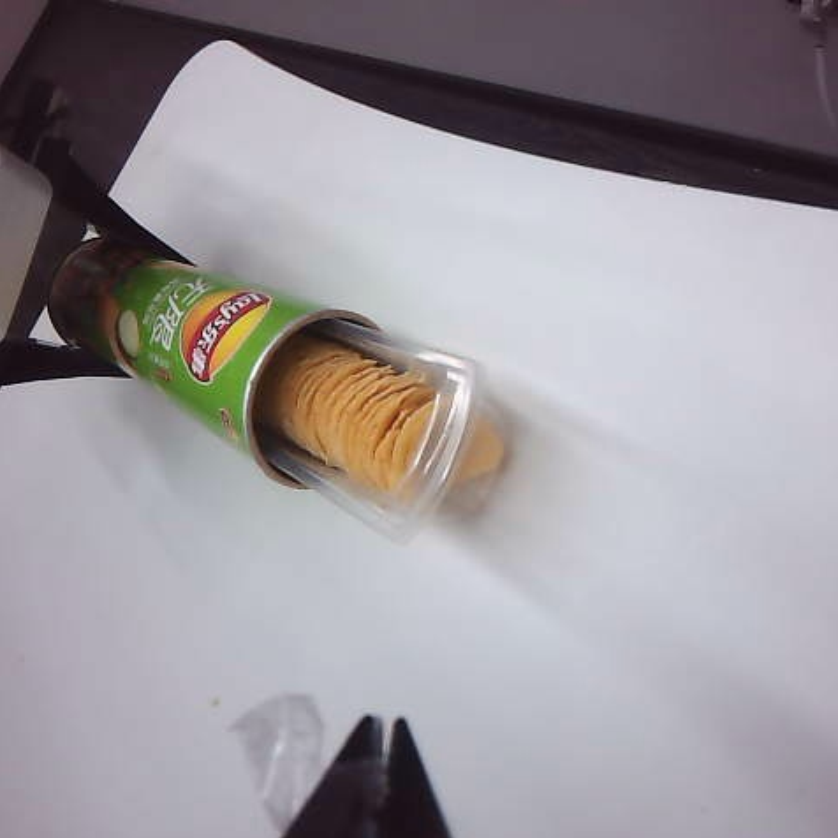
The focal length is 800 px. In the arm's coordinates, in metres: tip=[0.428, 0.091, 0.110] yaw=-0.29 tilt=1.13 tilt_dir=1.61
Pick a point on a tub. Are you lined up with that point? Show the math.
Tub: pixel (192, 344)
Going straight down, the gripper lands at: (764, 794)
Gap right in the image ≈ -0.173 m
Gap up in the image ≈ 0.158 m
Image right, in the arm's axes = (cos(yaw), sin(yaw)) = (cos(-0.29), sin(-0.29)) = (0.958, -0.286)
Image up, in the arm's axes = (-sin(yaw), cos(yaw)) = (0.286, 0.958)
Move = gap right × image right + gap up × image up = -0.173 × (0.958, -0.286) + 0.158 × (0.286, 0.958) = (-0.121, 0.201) m
Target = tip + move = (0.428, 0.091) + (-0.121, 0.201) = (0.307, 0.292) m
Distance to move = √((-0.121)² + 0.201²) = 0.235 m
Lined up (within 0.02 m)? 0.235 ≥ 0.02, so no
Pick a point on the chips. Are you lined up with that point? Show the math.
Chips: pixel (361, 414)
Going straight down, the gripper lands at: (764, 794)
Gap right in the image ≈ -0.098 m
Gap up in the image ≈ 0.114 m
Image right, in the arm's axes = (cos(yaw), sin(yaw)) = (cos(-0.29), sin(-0.29)) = (0.958, -0.286)
Image up, in the arm's axes = (-sin(yaw), cos(yaw)) = (0.286, 0.958)
Move = gap right × image right + gap up × image up = -0.098 × (0.958, -0.286) + 0.114 × (0.286, 0.958) = (-0.061, 0.137) m
Target = tip + move = (0.428, 0.091) + (-0.061, 0.137) = (0.367, 0.228) m
Distance to move = √((-0.061)² + 0.137²) = 0.150 m
Lined up (within 0.02 m)? 0.150 ≥ 0.02, so no
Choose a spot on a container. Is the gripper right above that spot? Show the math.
Container: pixel (396, 442)
Going straight down, the gripper lands at: (764, 794)
Gap right in the image ≈ -0.086 m
Gap up in the image ≈ 0.102 m
Image right, in the arm's axes = (cos(yaw), sin(yaw)) = (cos(-0.29), sin(-0.29)) = (0.958, -0.286)
Image up, in the arm's axes = (-sin(yaw), cos(yaw)) = (0.286, 0.958)
Move = gap right × image right + gap up × image up = -0.086 × (0.958, -0.286) + 0.102 × (0.286, 0.958) = (-0.053, 0.122) m
Target = tip + move = (0.428, 0.091) + (-0.053, 0.122) = (0.375, 0.213) m
Distance to move = √((-0.053)² + 0.122²) = 0.133 m
Lined up (within 0.02 m)? 0.133 ≥ 0.02, so no
